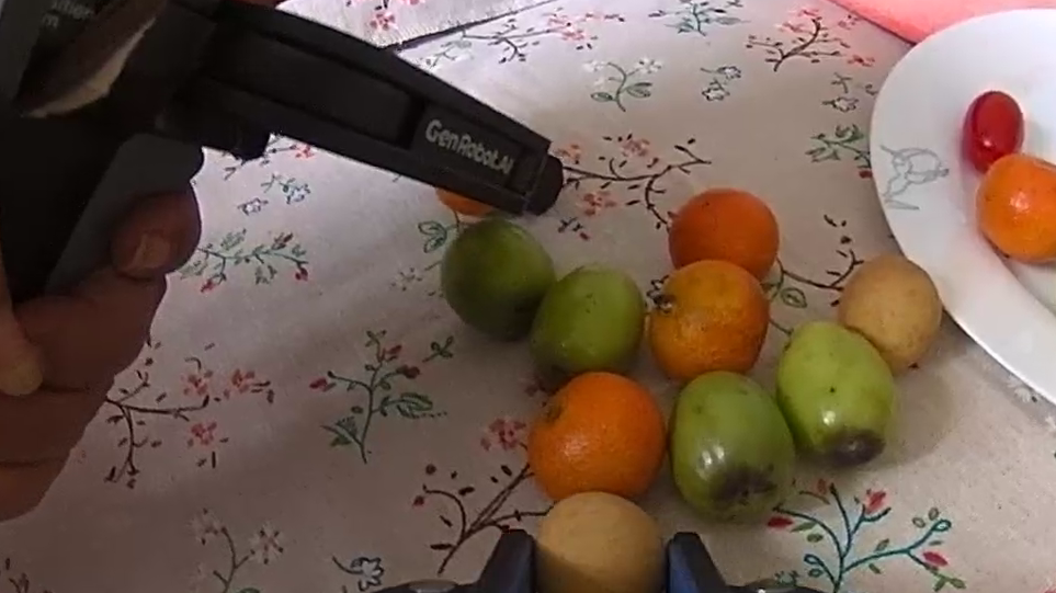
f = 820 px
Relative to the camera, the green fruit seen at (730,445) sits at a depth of 16.7 centimeters.
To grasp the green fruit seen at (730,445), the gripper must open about 2.6 centimeters.
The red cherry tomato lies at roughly 22.5 centimeters from the camera.
